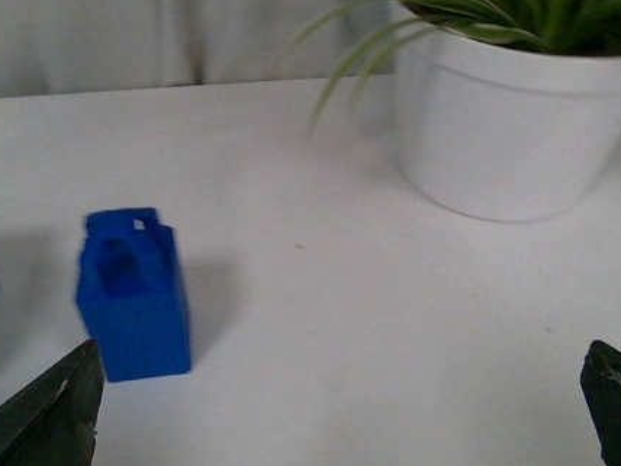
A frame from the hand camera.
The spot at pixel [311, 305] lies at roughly 34.8 centimeters from the camera.
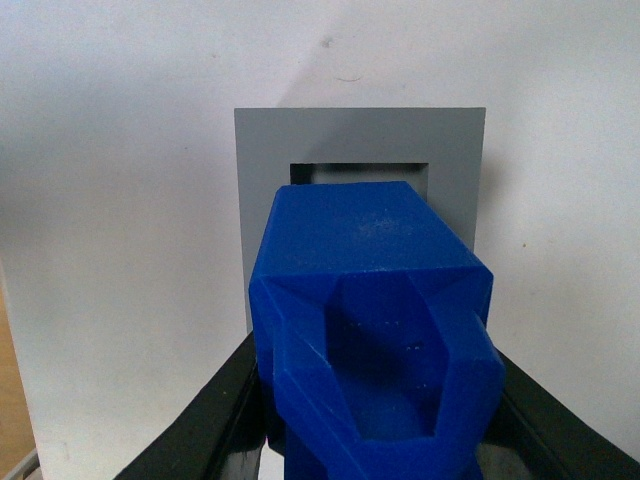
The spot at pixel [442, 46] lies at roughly 21.5 centimeters from the camera.
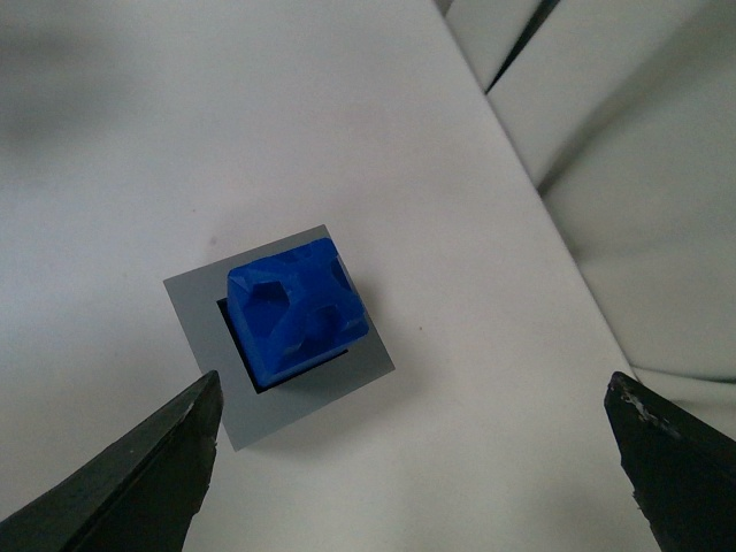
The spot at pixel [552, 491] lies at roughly 33.9 centimeters from the camera.
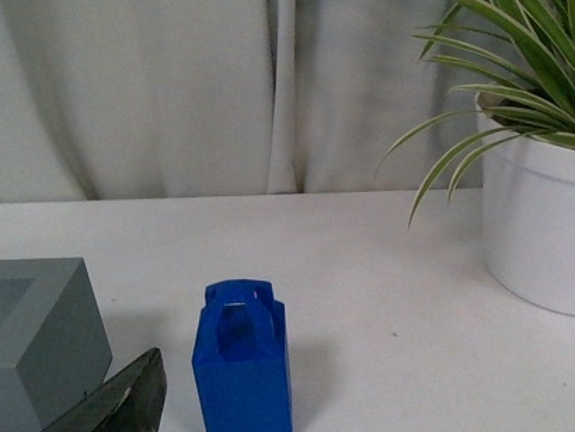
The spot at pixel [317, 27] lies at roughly 49.1 centimeters from the camera.
